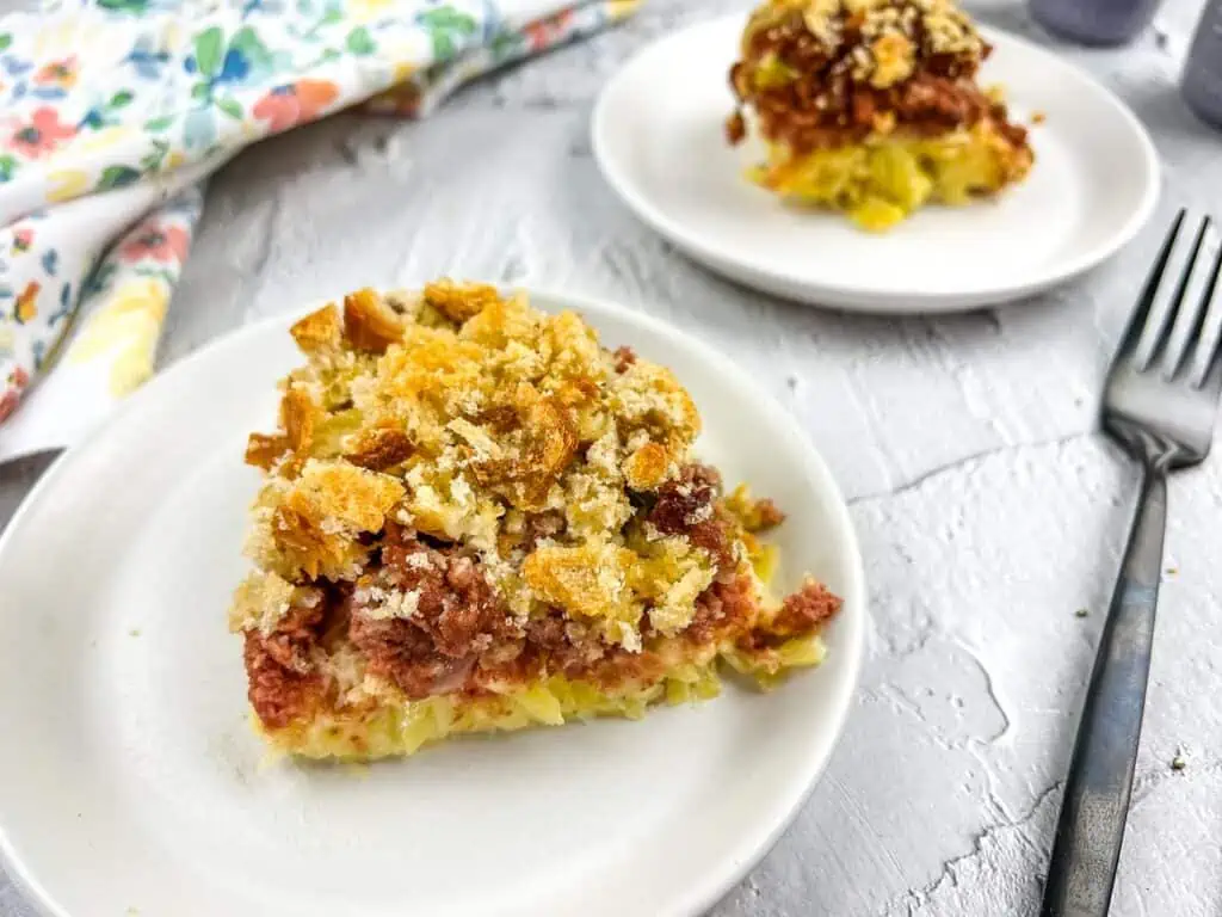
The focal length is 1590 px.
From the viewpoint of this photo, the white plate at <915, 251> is 0.446 meters away.
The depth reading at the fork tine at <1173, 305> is 0.419 meters.
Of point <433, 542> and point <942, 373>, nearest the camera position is point <433, 542>.
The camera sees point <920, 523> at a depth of 0.386 meters.
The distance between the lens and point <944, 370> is 0.423 meters.
